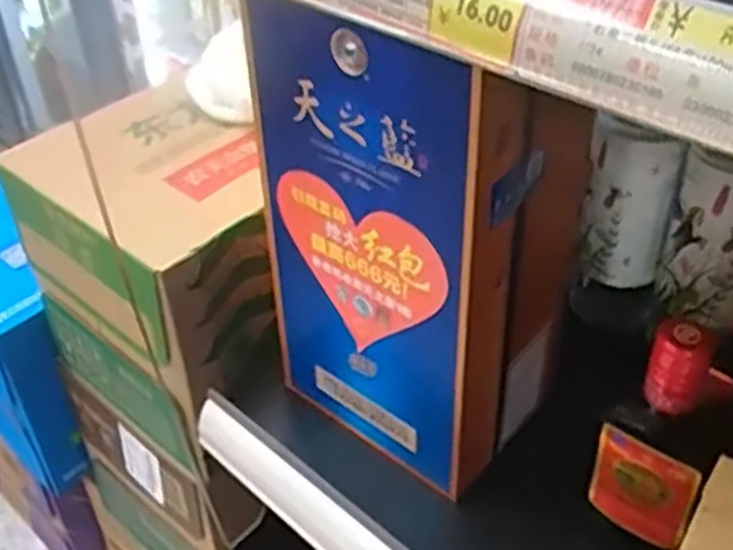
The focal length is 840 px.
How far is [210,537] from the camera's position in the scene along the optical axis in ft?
2.24

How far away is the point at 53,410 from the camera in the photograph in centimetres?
78.0

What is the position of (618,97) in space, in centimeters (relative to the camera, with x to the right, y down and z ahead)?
(6.5, -4.6, 21.4)

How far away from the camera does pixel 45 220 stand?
1.900ft

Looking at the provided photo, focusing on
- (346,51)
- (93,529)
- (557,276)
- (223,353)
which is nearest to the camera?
(346,51)

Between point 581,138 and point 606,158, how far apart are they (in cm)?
8.9

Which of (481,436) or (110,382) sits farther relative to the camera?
(110,382)

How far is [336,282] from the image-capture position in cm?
47.8

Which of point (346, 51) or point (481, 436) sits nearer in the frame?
point (346, 51)

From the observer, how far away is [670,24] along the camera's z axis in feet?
0.66

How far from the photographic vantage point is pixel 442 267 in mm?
414

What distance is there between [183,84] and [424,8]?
434mm

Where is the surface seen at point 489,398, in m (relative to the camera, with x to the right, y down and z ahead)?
(0.070, 0.070, 0.483)

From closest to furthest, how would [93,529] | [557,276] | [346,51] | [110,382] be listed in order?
[346,51] < [557,276] < [110,382] < [93,529]

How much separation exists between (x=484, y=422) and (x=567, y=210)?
5.21 inches

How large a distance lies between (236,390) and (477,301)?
222mm

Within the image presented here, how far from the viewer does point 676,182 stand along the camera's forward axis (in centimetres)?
53.0

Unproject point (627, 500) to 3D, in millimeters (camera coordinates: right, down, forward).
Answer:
(146, 126, 482)

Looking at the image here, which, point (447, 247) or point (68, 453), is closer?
point (447, 247)

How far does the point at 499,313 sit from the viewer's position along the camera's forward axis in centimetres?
43.6

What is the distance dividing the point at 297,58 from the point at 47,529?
0.74 meters

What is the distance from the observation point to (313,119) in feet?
1.40

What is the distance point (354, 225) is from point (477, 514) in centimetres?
20.7
